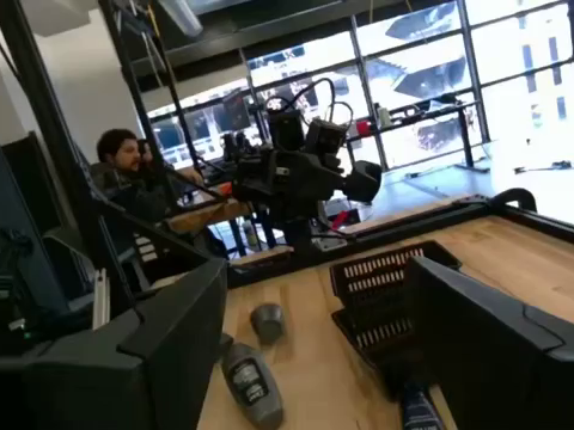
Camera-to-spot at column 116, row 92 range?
roughly 2854mm
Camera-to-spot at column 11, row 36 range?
roughly 502mm
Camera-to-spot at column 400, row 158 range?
roughly 3835mm
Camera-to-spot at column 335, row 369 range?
roughly 418mm
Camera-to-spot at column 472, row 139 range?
roughly 3858mm
